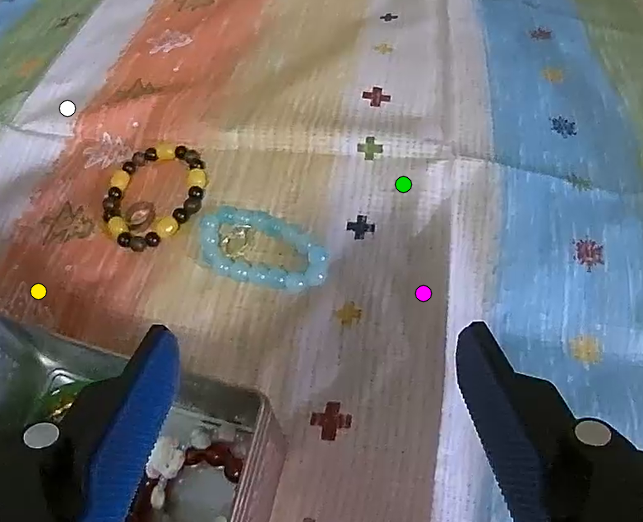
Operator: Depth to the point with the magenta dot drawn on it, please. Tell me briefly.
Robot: Somewhere near 10.5 in.
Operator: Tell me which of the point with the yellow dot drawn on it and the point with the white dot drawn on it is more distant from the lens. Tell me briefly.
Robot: The point with the white dot drawn on it, I'd say.
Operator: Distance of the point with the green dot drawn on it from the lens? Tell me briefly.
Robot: 12.0 in from the camera.
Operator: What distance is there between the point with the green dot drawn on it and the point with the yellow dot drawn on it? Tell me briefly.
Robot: Straight line: 9.3 in.
